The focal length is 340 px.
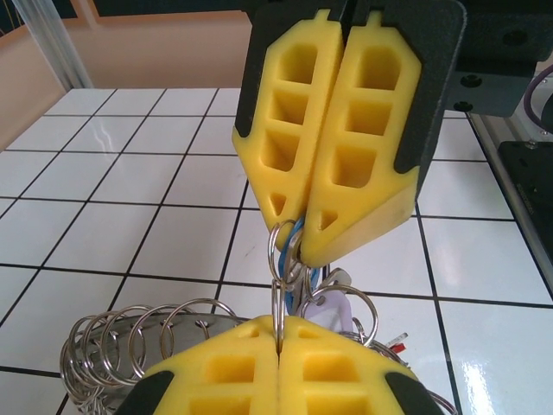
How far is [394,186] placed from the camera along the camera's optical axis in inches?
3.24

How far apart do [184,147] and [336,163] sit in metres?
0.437

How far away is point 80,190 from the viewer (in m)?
0.445

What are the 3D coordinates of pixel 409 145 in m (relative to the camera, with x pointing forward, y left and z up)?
(0.081, -0.032, 0.015)

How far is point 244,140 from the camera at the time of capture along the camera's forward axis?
99 millimetres

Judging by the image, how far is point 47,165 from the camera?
49.1 centimetres

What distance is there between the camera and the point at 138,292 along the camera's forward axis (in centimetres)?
33.3

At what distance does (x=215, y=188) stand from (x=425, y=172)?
1.174ft

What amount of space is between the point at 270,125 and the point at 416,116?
0.125 ft

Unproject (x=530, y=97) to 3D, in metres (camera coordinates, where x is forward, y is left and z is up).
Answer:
(0.437, -0.330, 0.145)

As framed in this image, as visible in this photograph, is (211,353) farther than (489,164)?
No

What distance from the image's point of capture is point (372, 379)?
62 mm

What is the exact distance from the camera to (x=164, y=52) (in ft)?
2.103

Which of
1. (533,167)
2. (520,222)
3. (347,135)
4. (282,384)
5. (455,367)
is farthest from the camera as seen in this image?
(533,167)

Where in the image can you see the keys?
[344, 309]

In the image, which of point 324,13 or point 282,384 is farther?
point 324,13

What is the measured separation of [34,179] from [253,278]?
0.359m

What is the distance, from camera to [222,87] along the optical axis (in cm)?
67.6
